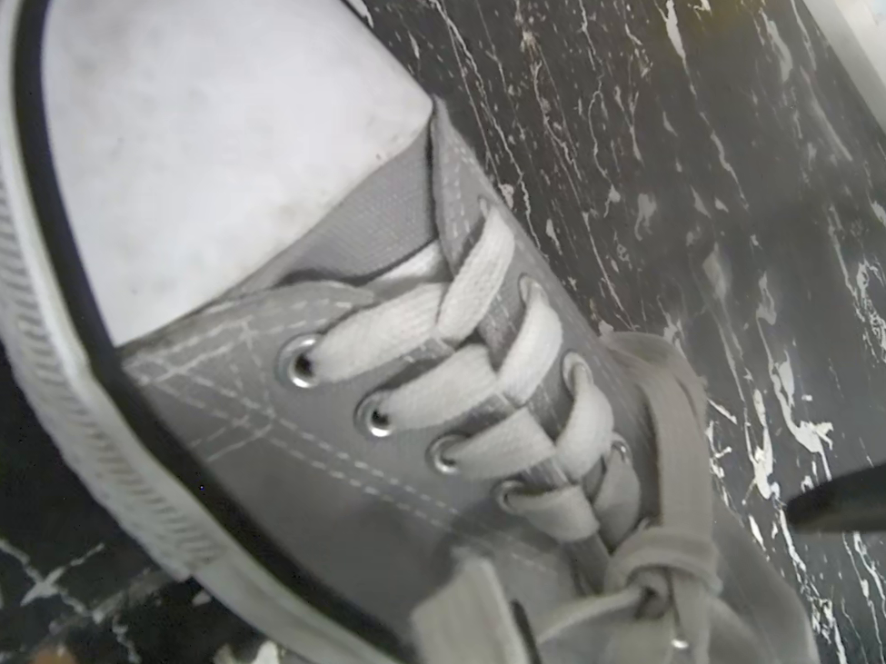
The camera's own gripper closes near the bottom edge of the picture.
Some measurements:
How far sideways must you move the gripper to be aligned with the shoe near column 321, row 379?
2.6 centimetres left
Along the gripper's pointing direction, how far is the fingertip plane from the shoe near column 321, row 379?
1.5 centimetres
